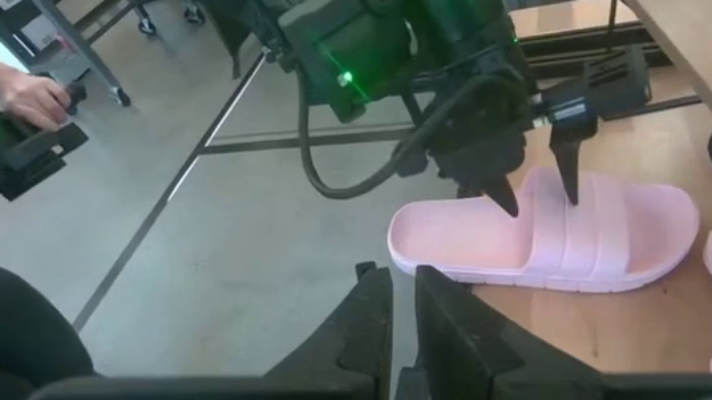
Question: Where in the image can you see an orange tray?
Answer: I don't see any orange tray in this image.

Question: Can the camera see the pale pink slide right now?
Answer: yes

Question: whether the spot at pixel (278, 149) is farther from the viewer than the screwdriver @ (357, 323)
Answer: There isn't a screwdriver in this view.

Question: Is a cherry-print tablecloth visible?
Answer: no

